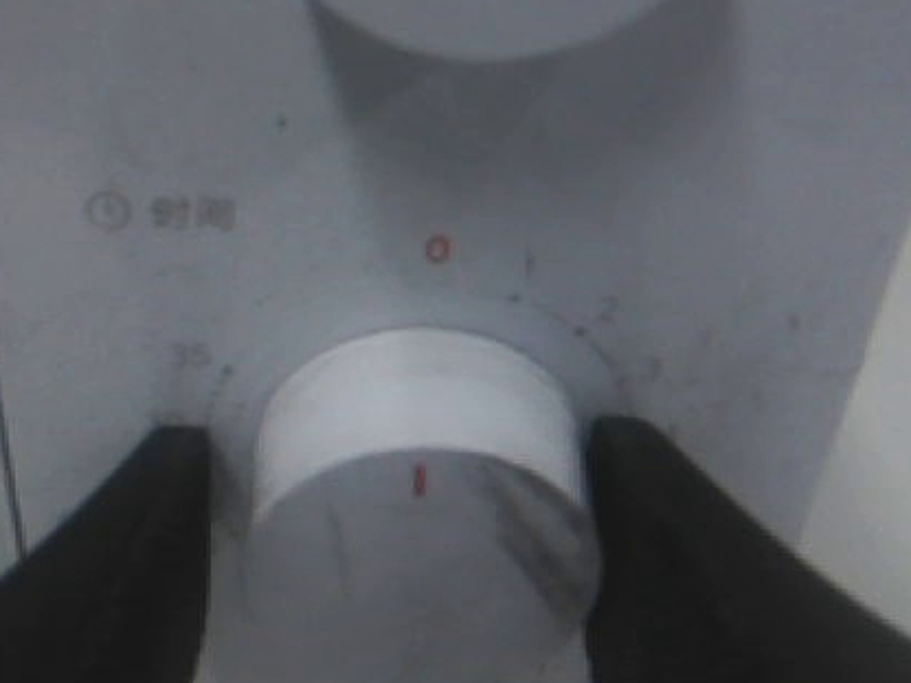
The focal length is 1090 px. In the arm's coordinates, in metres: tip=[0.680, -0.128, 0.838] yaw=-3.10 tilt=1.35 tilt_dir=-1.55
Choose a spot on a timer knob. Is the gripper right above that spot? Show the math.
Timer knob: at (420, 490)
Going straight down, the gripper lands at: (392, 503)
Gap right in the image ≈ 0.002 m
Gap up in the image ≈ -0.009 m
Image right, in the arm's axes = (cos(yaw), sin(yaw)) = (cos(-3.10), sin(-3.10)) = (-0.999, -0.042)
Image up, in the arm's axes = (-sin(yaw), cos(yaw)) = (0.042, -0.999)
Move = gap right × image right + gap up × image up = 0.002 × (-0.999, -0.042) + (-0.009) × (0.042, -0.999) = (-0.002, 0.009) m
New position = tip + move = (0.680, -0.128) + (-0.002, 0.009) = (0.678, -0.119) m
Length of the move = √((-0.002)² + 0.009²) = 0.009 m
Lined up (within 0.02 m)? 0.009 < 0.02, so yes
